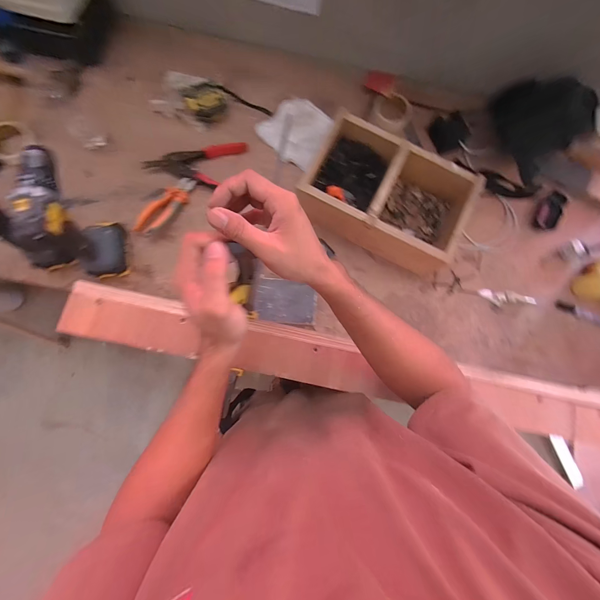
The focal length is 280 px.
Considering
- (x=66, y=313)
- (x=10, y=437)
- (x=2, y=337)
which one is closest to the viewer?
(x=66, y=313)

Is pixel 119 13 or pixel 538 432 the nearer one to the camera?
pixel 538 432

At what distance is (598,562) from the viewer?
15.6cm

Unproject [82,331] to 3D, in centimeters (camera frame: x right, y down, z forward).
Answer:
(-32.3, 4.6, 41.7)

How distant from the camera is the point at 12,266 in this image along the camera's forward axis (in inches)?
23.88

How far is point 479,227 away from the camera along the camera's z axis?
661 mm

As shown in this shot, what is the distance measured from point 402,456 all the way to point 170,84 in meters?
0.854

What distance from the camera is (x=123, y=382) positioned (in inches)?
53.06

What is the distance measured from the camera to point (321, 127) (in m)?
0.659

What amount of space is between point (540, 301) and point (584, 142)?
0.420m

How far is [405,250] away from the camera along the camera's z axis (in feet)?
2.164

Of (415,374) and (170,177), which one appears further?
(170,177)

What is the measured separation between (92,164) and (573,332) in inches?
47.70

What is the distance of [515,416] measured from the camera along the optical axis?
438 mm

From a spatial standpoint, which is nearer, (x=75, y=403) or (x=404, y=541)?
(x=404, y=541)

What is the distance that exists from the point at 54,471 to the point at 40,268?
1148 millimetres

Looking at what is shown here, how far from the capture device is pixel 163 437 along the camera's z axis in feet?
1.016

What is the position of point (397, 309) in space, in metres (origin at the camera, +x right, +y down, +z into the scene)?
(0.229, 0.021, 0.643)

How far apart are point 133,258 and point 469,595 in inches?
27.64

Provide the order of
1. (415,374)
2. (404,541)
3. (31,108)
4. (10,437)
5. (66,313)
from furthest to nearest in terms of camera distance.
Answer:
(10,437), (31,108), (66,313), (415,374), (404,541)

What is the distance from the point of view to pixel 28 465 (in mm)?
1194

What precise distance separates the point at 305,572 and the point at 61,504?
163.4cm

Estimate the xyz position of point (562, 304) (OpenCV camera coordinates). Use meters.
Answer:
(0.640, 0.010, 0.662)
